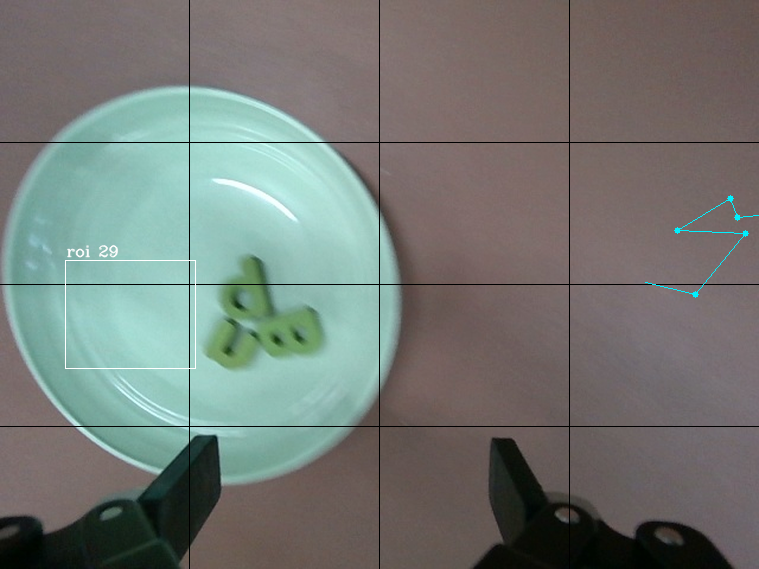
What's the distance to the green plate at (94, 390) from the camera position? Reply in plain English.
251mm, roughly.

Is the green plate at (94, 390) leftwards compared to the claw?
Yes.

